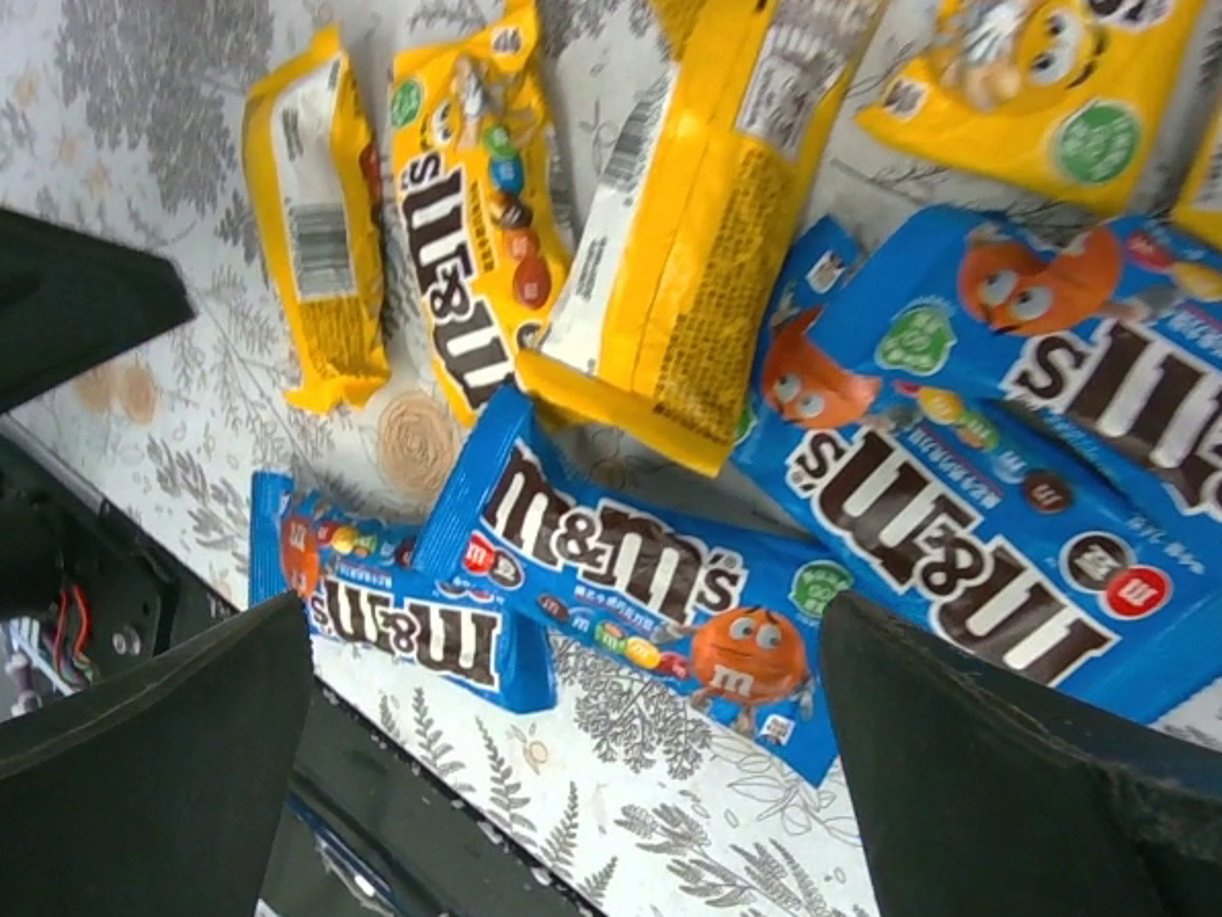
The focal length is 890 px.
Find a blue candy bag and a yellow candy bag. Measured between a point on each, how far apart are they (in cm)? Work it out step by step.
Blue candy bag: at (333, 554), depth ~ 31.6 cm
Yellow candy bag: at (308, 132), depth ~ 29.2 cm
Difference across the image ~ 14.1 cm
Depth difference = 31.6 - 29.2 = 2.4 cm
Total distance = sqrt(difference across the image**2 + depth difference**2) = sqrt(14.1**2 + 2.4**2) = 14.3 cm
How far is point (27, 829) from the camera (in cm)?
7.2
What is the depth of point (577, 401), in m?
0.242
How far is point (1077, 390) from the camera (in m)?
0.170
